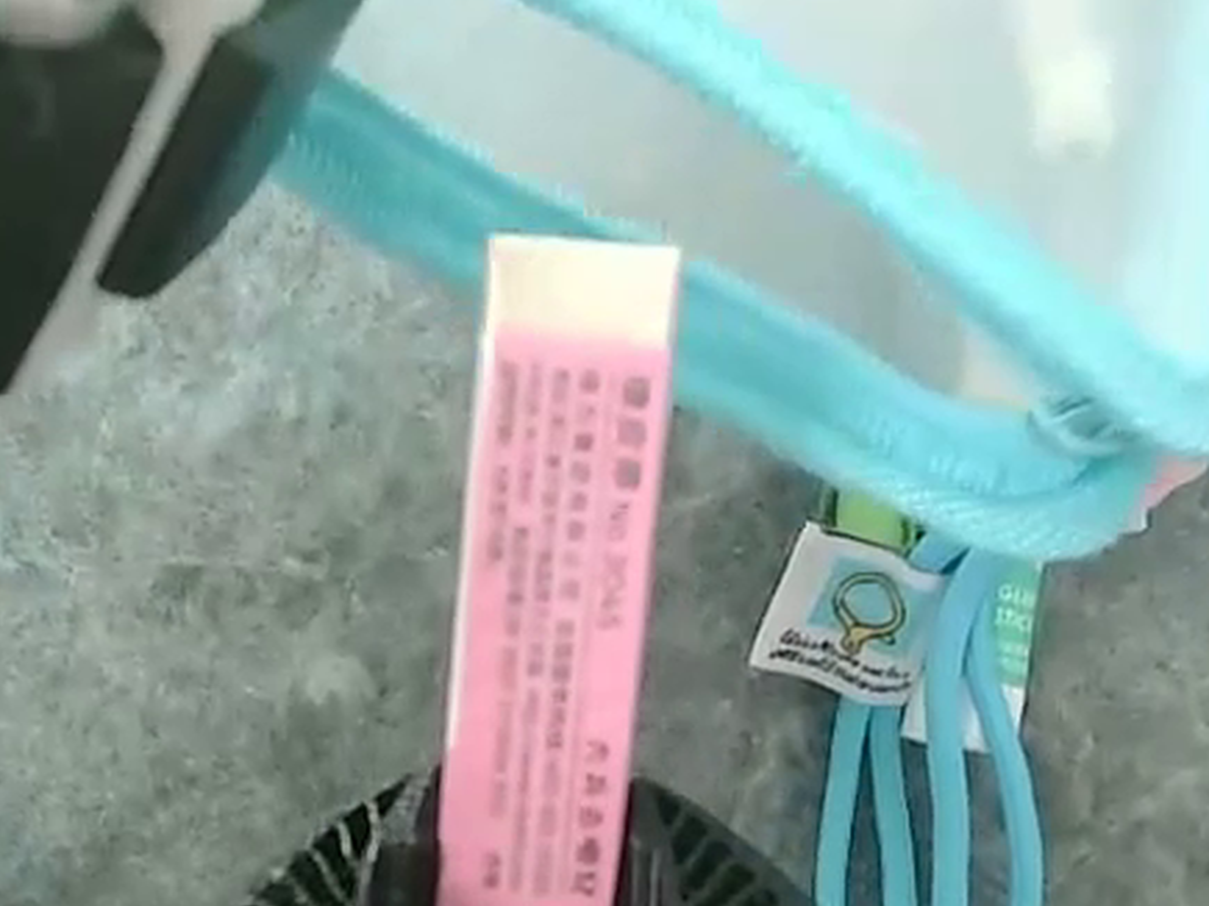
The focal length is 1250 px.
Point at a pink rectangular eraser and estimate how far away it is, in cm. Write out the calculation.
Pixel: (573, 393)
Edges: (461, 584), (649, 601)
Size in the image = sqrt((649 - 461)^2 + (601 - 584)^2) = 189 px
Physical size ≈ 1.8 cm
Depth = focal length * physical size / size in the image = 1250 * 1.8 / 189 = 11.9 cm
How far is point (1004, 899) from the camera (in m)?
0.225
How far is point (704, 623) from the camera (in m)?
0.228
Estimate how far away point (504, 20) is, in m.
0.239
